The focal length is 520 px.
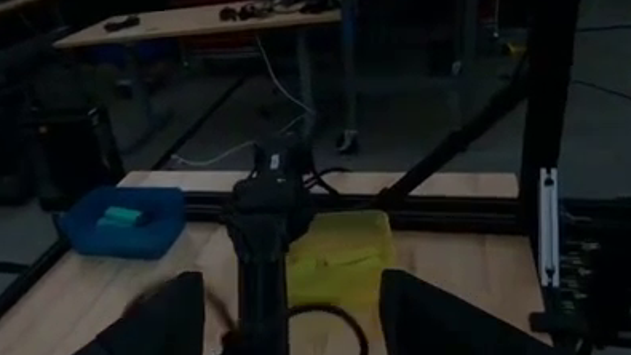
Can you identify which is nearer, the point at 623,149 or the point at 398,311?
the point at 398,311

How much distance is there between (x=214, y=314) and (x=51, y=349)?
22.3 centimetres

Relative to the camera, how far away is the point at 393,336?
0.319 ft

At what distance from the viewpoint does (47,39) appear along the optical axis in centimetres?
352.1

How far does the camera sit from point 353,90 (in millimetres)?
2829

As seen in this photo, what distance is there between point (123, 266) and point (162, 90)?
380.1 centimetres

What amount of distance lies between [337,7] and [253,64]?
1.722 metres

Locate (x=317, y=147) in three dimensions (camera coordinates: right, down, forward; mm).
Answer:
(-1, -168, 3020)

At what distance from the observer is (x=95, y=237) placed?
0.811 metres

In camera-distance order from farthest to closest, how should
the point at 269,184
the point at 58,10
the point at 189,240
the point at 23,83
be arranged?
the point at 58,10, the point at 23,83, the point at 189,240, the point at 269,184

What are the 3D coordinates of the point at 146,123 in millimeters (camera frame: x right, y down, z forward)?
(-1234, -392, 3658)

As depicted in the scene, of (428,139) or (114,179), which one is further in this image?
(428,139)

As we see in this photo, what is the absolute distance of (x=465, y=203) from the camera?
0.843 m

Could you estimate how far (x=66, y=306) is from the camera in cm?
71.4

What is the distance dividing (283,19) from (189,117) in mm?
1317

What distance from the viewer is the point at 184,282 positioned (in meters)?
0.091

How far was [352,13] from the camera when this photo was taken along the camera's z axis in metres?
2.671

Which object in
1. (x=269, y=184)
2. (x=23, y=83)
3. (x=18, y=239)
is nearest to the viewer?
(x=269, y=184)

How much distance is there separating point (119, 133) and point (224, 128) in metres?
0.761

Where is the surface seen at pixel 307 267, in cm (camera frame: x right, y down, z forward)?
(-1.2, 11.8, 67.5)

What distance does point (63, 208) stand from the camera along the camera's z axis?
8.889 feet

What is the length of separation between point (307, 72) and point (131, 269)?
2.438 meters

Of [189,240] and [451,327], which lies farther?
[189,240]
